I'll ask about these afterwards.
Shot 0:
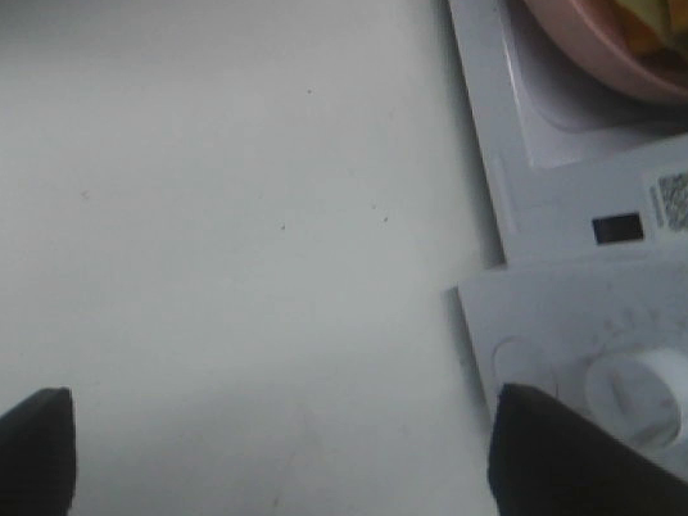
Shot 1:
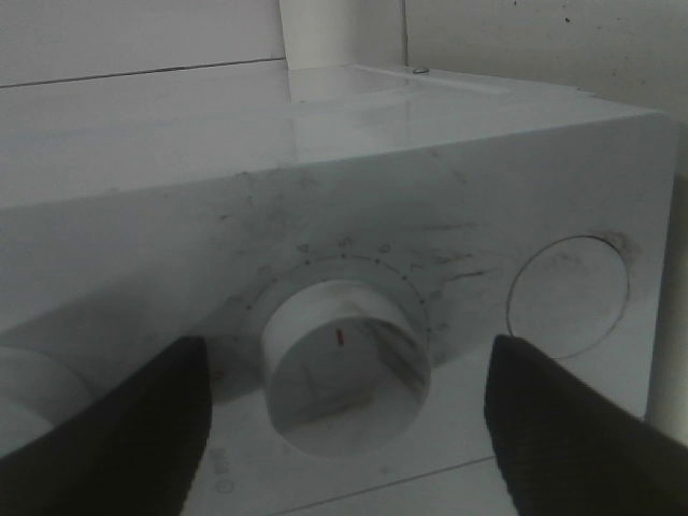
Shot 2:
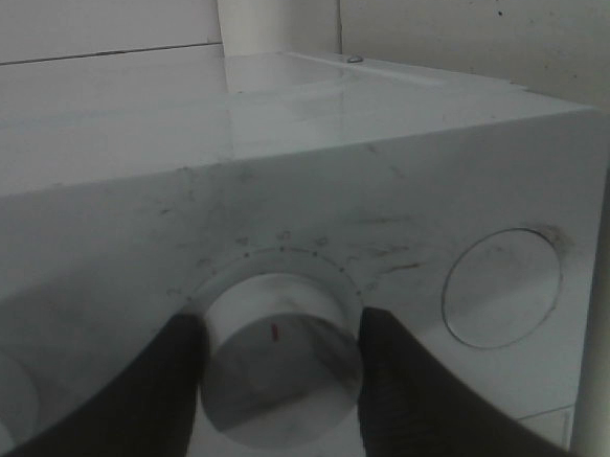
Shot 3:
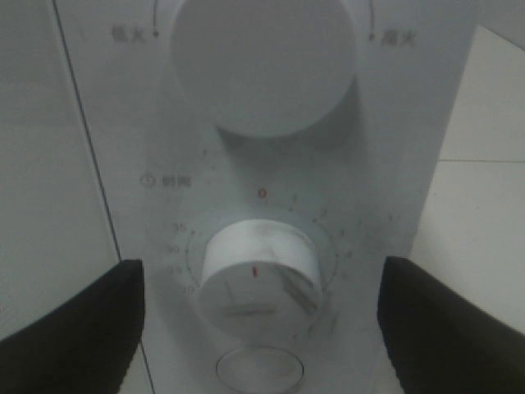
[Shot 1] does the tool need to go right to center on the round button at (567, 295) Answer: Yes
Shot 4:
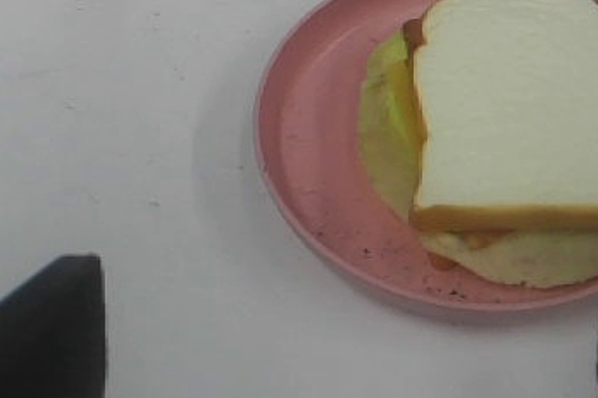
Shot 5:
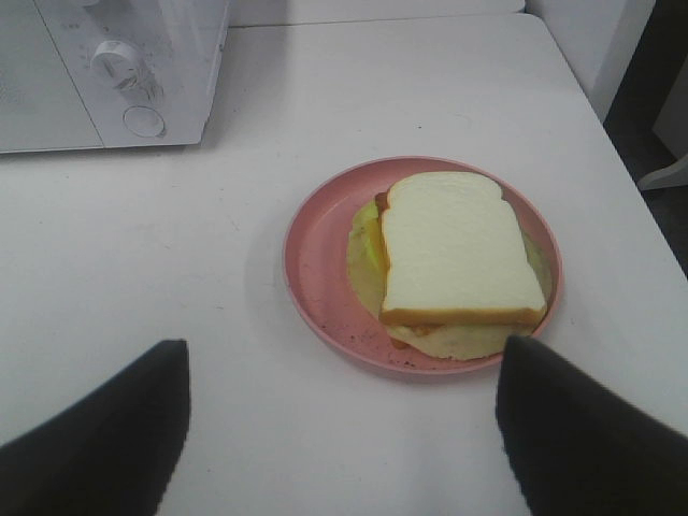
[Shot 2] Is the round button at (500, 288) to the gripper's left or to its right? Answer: right
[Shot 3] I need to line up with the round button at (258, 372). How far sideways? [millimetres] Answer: left: 1
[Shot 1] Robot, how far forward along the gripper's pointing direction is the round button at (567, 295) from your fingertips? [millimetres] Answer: 23
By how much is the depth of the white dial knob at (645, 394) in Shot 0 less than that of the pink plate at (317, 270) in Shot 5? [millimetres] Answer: 205
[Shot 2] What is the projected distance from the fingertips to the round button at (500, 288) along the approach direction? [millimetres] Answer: 20
